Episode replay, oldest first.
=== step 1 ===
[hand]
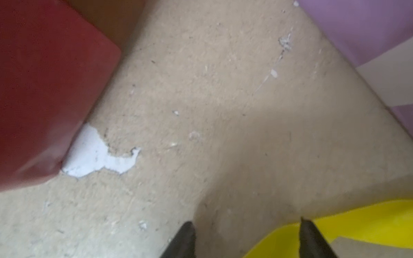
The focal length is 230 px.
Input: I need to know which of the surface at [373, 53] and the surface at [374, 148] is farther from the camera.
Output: Of the two, the surface at [373, 53] and the surface at [374, 148], the farther is the surface at [374, 148].
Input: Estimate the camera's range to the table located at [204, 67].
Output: Measured from the camera, the table located at [204, 67] is 10.6 centimeters away.
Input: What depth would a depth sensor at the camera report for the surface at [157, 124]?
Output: The surface at [157, 124] appears at a camera distance of 10.8 centimeters.
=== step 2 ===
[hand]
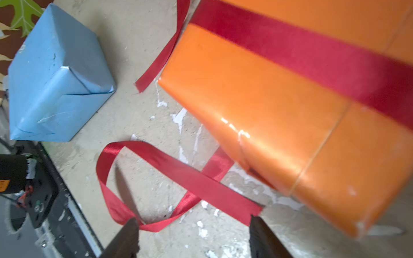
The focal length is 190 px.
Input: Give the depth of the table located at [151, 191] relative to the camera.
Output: The estimated depth of the table located at [151, 191] from the camera is 22.0 centimeters.
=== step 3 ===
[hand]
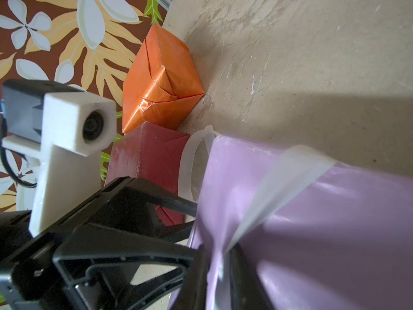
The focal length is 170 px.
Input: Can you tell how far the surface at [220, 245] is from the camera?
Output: The camera sees the surface at [220, 245] at a depth of 9.8 centimeters.
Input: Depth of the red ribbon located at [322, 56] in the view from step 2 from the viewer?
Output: Looking through the camera, the red ribbon located at [322, 56] in the view from step 2 is about 8.9 centimeters away.
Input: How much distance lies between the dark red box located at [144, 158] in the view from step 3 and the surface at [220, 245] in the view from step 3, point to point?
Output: In the real scene, the dark red box located at [144, 158] in the view from step 3 and the surface at [220, 245] in the view from step 3 are separated by 15.7 centimeters, point to point.
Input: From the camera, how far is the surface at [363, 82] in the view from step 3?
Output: The surface at [363, 82] in the view from step 3 sits 13.0 centimeters from the camera.
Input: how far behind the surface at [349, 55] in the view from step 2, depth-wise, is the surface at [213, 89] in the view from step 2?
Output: The distance from the camera to the surface at [213, 89] in the view from step 2 minus the distance to the surface at [349, 55] in the view from step 2 comes out to 2.5 centimeters.
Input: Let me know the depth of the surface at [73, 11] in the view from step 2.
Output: Along the camera's viewing axis, the surface at [73, 11] in the view from step 2 is 38.3 centimeters out.
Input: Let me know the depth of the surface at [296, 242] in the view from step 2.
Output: The surface at [296, 242] in the view from step 2 appears at a camera distance of 15.4 centimeters.
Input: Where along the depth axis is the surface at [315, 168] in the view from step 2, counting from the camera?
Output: The estimated depth of the surface at [315, 168] in the view from step 2 from the camera is 8.5 centimeters.
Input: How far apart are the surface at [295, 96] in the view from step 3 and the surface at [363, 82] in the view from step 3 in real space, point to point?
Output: Measured point to point, the surface at [295, 96] in the view from step 3 and the surface at [363, 82] in the view from step 3 are 5.3 centimeters apart.
